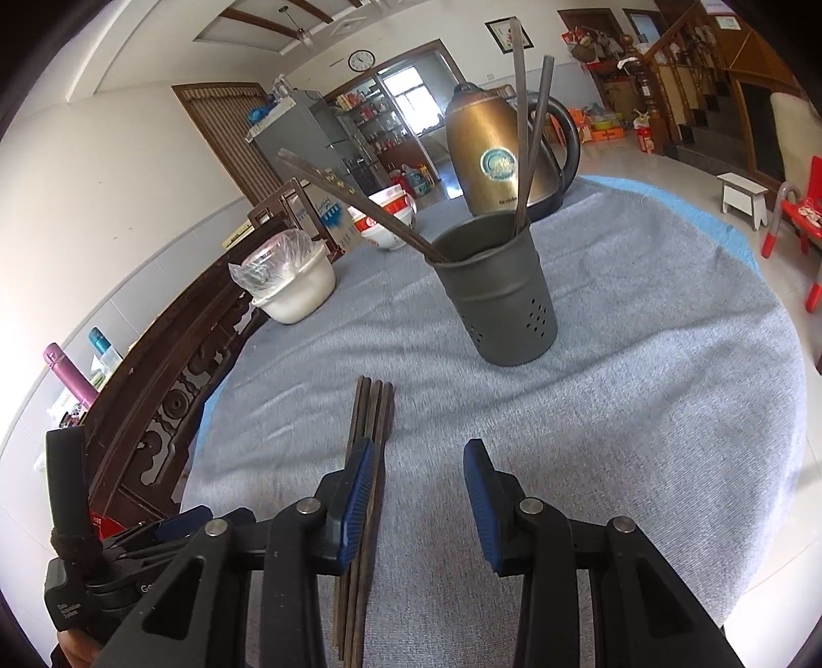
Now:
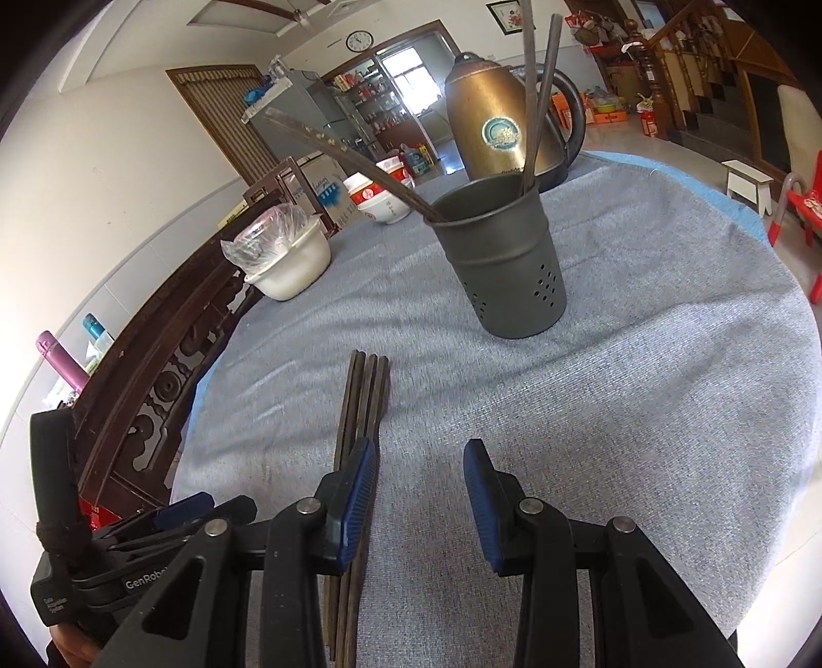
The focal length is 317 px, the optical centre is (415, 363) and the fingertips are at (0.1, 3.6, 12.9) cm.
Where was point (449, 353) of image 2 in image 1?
[449, 380]
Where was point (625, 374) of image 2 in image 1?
[609, 398]
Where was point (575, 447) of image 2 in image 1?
[561, 464]
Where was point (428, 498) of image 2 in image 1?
[430, 511]
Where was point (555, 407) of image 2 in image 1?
[544, 429]
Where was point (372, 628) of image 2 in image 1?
[378, 629]
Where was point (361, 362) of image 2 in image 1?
[367, 387]
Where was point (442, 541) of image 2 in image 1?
[442, 550]
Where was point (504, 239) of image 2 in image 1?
[498, 278]
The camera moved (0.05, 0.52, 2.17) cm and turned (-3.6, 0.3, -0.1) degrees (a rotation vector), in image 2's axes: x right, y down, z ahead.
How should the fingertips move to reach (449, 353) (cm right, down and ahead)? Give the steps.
Match in image 1: (449, 380)
Lens distortion: small
With the camera's turn undone = (449, 380) rotated by (3.6, -0.3, 0.1) degrees = (447, 360)
Disparity in y = 360 − 353 = 7 px, too small to triangulate
Estimated depth ≈ 24.6 cm
Right of the camera = (x − centre x) × depth / focal length = (449 − 415) × 24.6 / 317 = 2.6 cm
Down from the camera = (y − centre y) × depth / focal length = (353 − 363) × 24.6 / 317 = -0.8 cm
Offset = (right, down, depth) − fingertips = (2.6, -0.8, 24.6) − (0.1, 3.6, 12.9) = (2.5, -4.4, 11.7) cm
Would closing now pinch that exact spot? no
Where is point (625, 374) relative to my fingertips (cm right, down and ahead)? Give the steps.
Match in image 1: (609, 398)
Lens distortion: too large to triangulate
Estimated depth ≈ 15.8 cm
Right of the camera ≈ 12.4 cm
Down from the camera ≈ 0.7 cm
Offset = (right, down, depth) − fingertips = (12.4, 0.7, 15.8) − (0.1, 3.6, 12.9) = (12.3, -2.9, 2.9) cm
Would closing now pinch that exact spot? no
